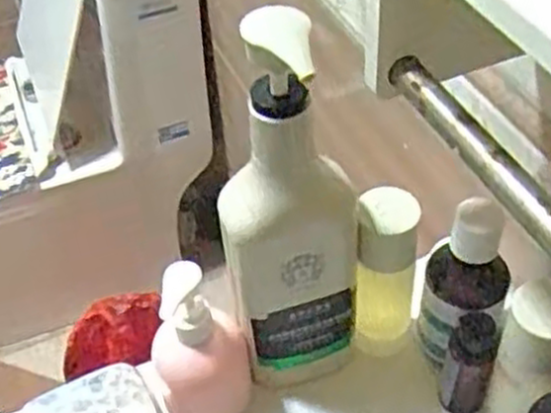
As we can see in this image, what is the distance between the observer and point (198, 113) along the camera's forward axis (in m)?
1.365

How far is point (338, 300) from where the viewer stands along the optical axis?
546 mm

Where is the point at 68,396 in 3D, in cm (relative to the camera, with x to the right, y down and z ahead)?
(-15.1, 13.9, 58.0)

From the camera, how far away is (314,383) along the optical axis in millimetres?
603

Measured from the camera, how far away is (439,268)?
0.543 meters

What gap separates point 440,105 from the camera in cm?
40.9

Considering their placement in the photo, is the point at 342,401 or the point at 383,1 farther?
the point at 342,401

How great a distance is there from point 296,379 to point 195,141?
0.860 meters

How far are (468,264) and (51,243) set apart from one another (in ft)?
3.481

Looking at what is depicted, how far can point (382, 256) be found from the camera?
529 millimetres

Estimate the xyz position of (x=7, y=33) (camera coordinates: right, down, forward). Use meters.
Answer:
(-0.641, -0.415, 1.892)

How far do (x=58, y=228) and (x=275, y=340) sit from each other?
0.955 metres

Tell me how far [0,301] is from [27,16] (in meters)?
0.545

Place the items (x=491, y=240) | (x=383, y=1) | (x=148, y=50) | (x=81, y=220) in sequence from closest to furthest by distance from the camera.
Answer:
(x=383, y=1) → (x=491, y=240) → (x=148, y=50) → (x=81, y=220)

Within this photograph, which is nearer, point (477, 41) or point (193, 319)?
point (477, 41)

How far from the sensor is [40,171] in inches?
52.10

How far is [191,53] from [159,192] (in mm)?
302

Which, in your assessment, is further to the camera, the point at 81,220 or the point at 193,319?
the point at 81,220

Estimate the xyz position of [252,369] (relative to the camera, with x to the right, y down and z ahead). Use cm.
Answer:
(-1.6, 11.5, 55.7)

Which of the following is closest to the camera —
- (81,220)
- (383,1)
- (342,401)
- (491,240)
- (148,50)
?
(383,1)

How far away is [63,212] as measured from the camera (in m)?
1.386

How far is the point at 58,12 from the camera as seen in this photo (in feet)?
4.647

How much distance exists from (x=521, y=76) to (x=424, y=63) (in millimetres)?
112
